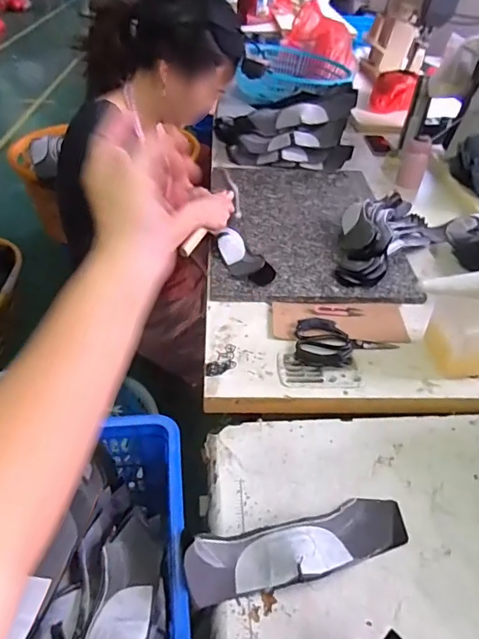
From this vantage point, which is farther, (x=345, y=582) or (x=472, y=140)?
(x=472, y=140)

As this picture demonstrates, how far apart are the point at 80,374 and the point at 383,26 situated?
2.318m

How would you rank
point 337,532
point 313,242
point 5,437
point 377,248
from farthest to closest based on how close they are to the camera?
1. point 313,242
2. point 377,248
3. point 337,532
4. point 5,437

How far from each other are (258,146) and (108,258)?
1160 mm

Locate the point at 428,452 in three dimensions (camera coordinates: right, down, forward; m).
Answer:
(0.295, 0.208, 0.721)

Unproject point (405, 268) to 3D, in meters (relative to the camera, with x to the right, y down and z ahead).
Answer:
(0.361, -0.110, 1.003)

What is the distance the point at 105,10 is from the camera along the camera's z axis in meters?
0.862

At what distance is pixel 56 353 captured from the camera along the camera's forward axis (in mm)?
277

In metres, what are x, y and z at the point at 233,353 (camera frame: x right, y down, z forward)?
(-0.010, 0.060, 0.827)

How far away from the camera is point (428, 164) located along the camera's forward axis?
4.462ft

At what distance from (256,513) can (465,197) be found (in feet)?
3.460

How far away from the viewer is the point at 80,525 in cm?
57.0

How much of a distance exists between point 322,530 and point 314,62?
1.912 meters

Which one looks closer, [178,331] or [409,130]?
[178,331]

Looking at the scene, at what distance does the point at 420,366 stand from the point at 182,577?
1.718 feet

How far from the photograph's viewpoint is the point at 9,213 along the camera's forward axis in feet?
6.856

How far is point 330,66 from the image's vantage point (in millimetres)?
1927

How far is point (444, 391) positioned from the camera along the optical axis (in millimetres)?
777

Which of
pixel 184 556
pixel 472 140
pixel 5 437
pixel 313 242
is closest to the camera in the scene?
pixel 5 437

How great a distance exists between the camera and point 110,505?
66.1 centimetres

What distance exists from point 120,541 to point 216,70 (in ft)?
2.751

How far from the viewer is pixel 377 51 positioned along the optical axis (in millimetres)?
2101

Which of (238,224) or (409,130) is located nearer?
(238,224)
